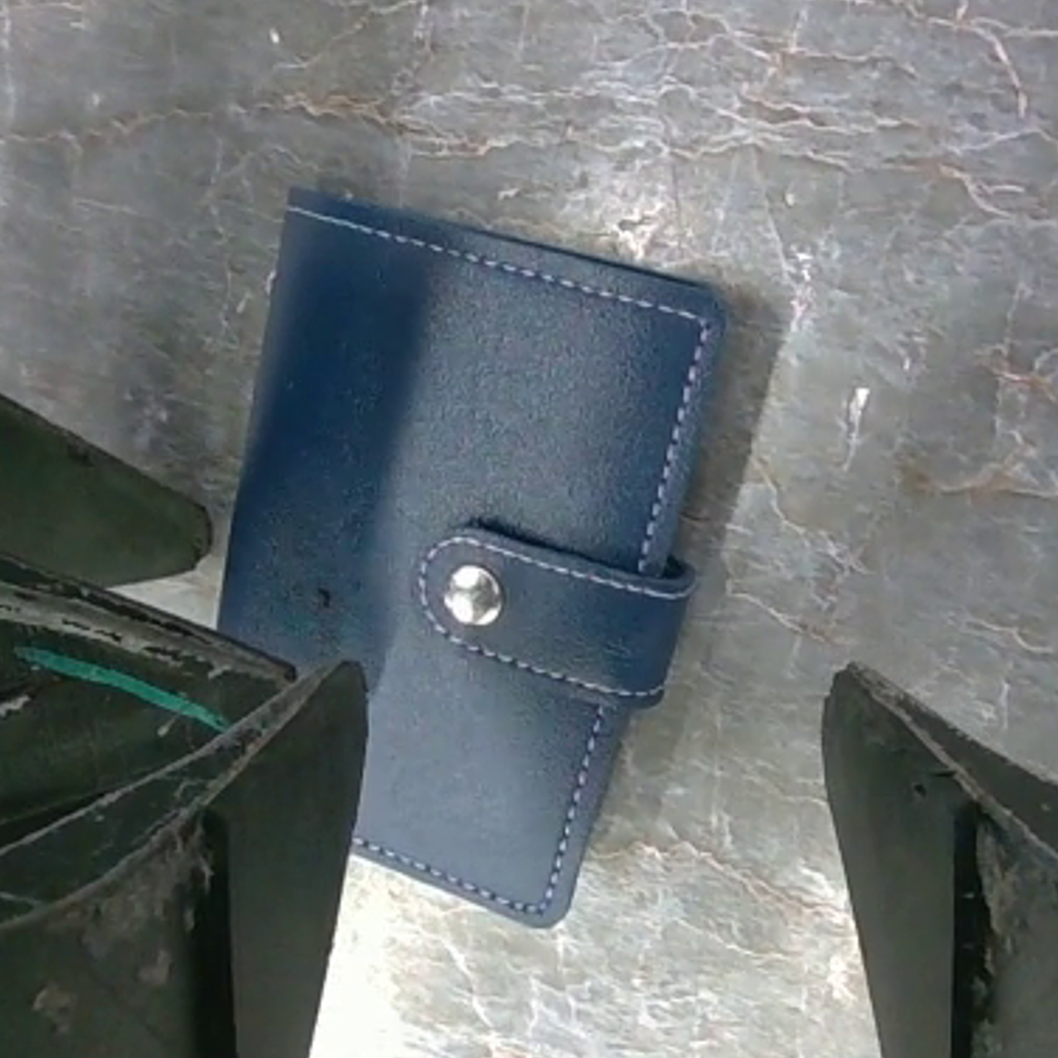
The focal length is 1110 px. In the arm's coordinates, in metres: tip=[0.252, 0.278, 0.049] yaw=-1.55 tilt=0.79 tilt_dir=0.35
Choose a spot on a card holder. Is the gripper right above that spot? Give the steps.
Card holder: pixel (476, 431)
Spot straight below the gripper: (628, 660)
Gap right in the image ≈ -0.023 m
Gap up in the image ≈ 0.033 m
Image right, in the arm's axes = (cos(yaw), sin(yaw)) = (cos(-1.55), sin(-1.55)) = (0.021, -1.000)
Image up, in the arm's axes = (-sin(yaw), cos(yaw)) = (1.000, 0.021)
Move = gap right · image right + gap up · image up = -0.023 · (0.021, -1.000) + 0.033 · (1.000, 0.021) = (0.033, 0.024) m
Goal = tip + move = (0.252, 0.278) + (0.033, 0.024) = (0.285, 0.302) m
Length of the move = √(0.033² + 0.024²) = 0.041 m
Lined up (within 0.02 m)? 0.041 ≥ 0.02, so no
